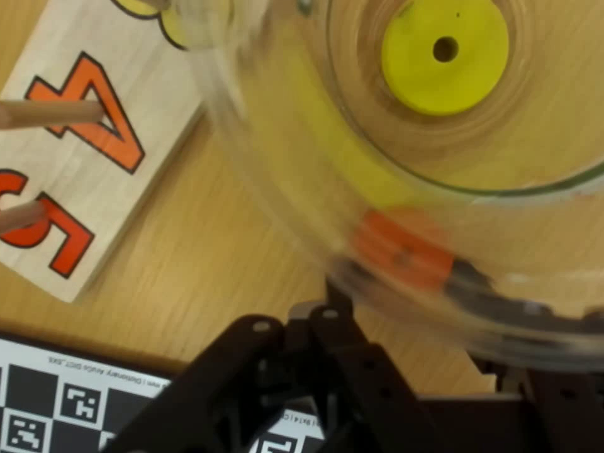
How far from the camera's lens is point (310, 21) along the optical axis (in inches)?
5.69

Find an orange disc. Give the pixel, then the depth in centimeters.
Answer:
(404, 242), 16.3 centimeters

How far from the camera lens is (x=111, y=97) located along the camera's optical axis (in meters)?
0.147

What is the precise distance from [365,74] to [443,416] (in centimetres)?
10.5

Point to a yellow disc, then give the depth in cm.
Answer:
(458, 76), 13.8 cm

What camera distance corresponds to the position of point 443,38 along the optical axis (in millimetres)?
137

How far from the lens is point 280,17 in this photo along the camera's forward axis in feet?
0.474

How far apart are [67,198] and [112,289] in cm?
4.0

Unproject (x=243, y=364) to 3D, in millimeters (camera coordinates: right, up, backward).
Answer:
(-13, -31, -104)

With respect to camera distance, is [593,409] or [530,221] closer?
[593,409]

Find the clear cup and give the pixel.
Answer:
(590, 245)

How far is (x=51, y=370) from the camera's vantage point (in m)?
0.182

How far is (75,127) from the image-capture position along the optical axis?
15.0 cm

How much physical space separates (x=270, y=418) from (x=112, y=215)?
0.087 meters

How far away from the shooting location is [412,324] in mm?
170

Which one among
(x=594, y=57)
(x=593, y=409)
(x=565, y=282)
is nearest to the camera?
(x=593, y=409)

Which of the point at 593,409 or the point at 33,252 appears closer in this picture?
the point at 593,409

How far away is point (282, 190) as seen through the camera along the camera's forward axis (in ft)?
0.531

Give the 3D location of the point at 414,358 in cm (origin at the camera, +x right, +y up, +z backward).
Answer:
(4.4, -5.1, -17.7)

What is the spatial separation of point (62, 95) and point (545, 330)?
0.158m
